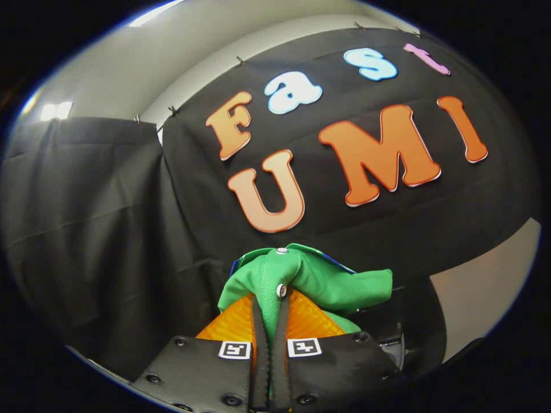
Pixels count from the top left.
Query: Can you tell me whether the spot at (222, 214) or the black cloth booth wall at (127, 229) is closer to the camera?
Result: The black cloth booth wall at (127, 229) is closest.
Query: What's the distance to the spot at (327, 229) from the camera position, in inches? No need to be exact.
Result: That's 28 in.
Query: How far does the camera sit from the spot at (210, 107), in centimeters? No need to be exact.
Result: Approximately 88 cm.
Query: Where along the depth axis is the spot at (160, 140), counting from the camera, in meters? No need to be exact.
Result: 1.00 m.
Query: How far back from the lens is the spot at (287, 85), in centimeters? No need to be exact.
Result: I'd estimate 67 cm.
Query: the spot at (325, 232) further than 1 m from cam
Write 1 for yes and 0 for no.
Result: 0
